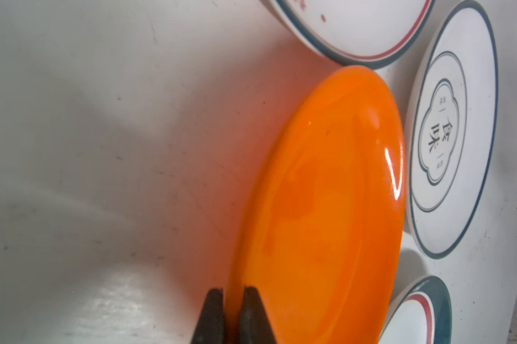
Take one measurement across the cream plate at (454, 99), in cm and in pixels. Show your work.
Actual span ≈ 17.7 cm
Edges: (439, 257), (460, 3)
Span in pixels = sqrt((460 - 439)^2 + (257 - 3)^2) = 255 px
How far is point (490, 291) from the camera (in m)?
0.448
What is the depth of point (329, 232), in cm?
14.7
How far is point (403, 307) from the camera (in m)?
0.240
